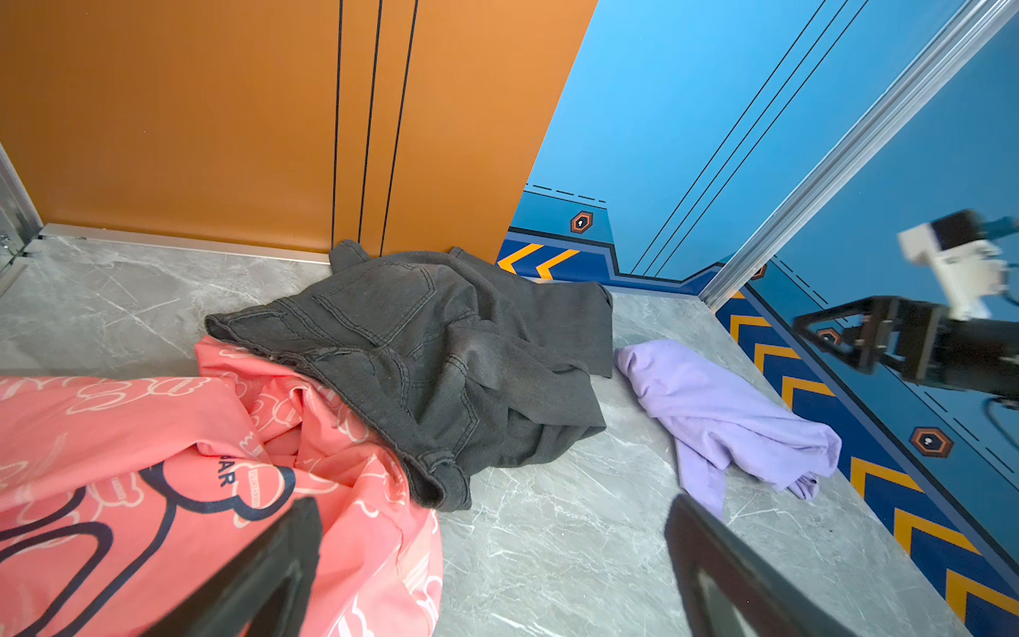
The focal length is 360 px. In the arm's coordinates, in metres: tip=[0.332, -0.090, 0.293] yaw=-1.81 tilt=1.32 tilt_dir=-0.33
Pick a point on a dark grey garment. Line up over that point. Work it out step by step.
Dark grey garment: pixel (458, 352)
Where the gripper would land: below the picture
Gap right in the picture ≈ 0.026 m
Gap up in the picture ≈ 0.232 m
Picture right, in the arm's axes = (cos(yaw), sin(yaw)) = (cos(-1.81), sin(-1.81)) = (-0.237, -0.972)
Picture up, in the arm's axes = (-sin(yaw), cos(yaw)) = (0.972, -0.237)
Move = gap right × picture right + gap up × picture up = 0.026 × (-0.237, -0.972) + 0.232 × (0.972, -0.237) = (0.219, -0.080) m
Target = tip + move = (0.332, -0.090) + (0.219, -0.080) = (0.551, -0.170) m
Distance to move = √(0.219² + (-0.080)²) = 0.233 m
Lined up already (within 0.02 m)? 0.233 ≥ 0.02, so no
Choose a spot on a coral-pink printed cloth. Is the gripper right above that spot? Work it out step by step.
Coral-pink printed cloth: pixel (150, 472)
Where the gripper would land: below the picture
Gap right in the picture ≈ -0.151 m
Gap up in the picture ≈ 0.059 m
Picture right, in the arm's axes = (cos(yaw), sin(yaw)) = (cos(-1.81), sin(-1.81)) = (-0.237, -0.972)
Picture up, in the arm's axes = (-sin(yaw), cos(yaw)) = (0.972, -0.237)
Move = gap right × picture right + gap up × picture up = -0.151 × (-0.237, -0.972) + 0.059 × (0.972, -0.237) = (0.093, 0.133) m
Target = tip + move = (0.332, -0.090) + (0.093, 0.133) = (0.425, 0.043) m
Distance to move = √(0.093² + 0.133²) = 0.162 m
Lined up (within 0.02 m)? 0.162 ≥ 0.02, so no
